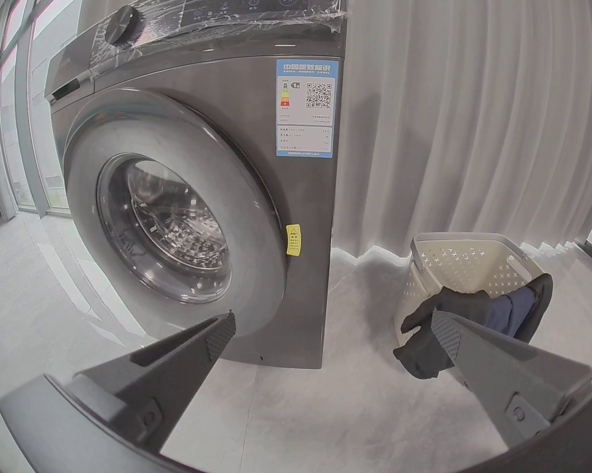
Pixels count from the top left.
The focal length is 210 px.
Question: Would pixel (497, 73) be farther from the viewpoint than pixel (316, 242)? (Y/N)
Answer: Y

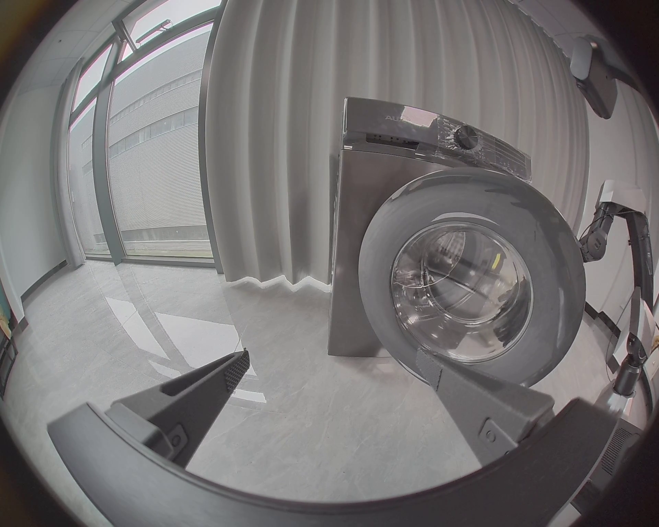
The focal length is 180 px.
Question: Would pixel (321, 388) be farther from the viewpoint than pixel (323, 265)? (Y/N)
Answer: N

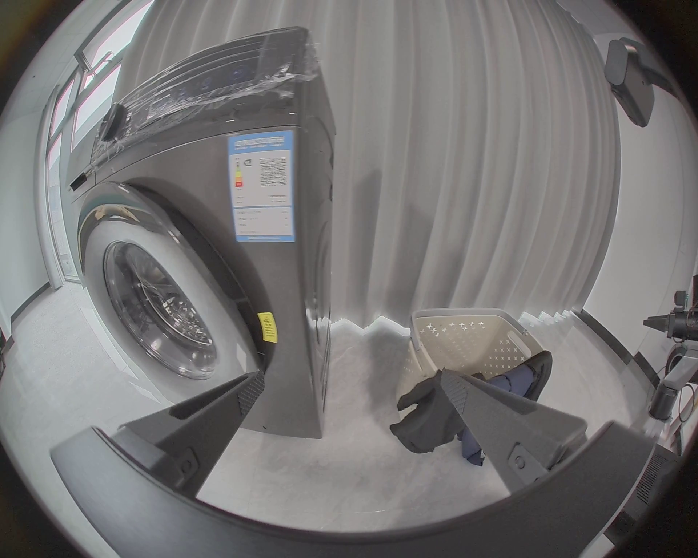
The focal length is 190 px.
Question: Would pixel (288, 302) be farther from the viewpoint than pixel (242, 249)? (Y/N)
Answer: Y

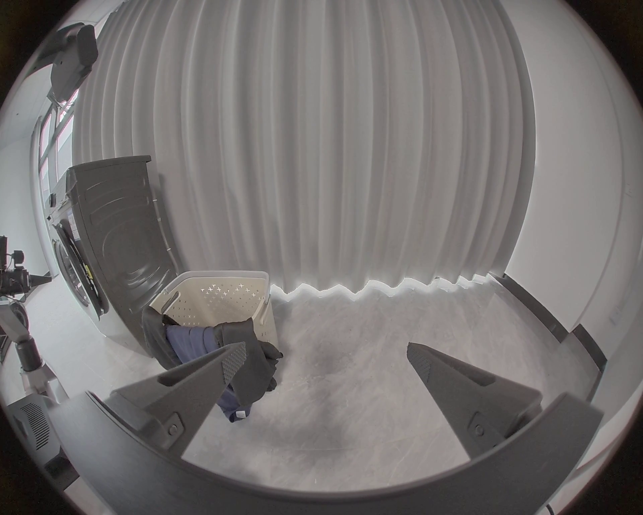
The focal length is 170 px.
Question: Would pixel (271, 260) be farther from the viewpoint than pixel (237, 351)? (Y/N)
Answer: Y

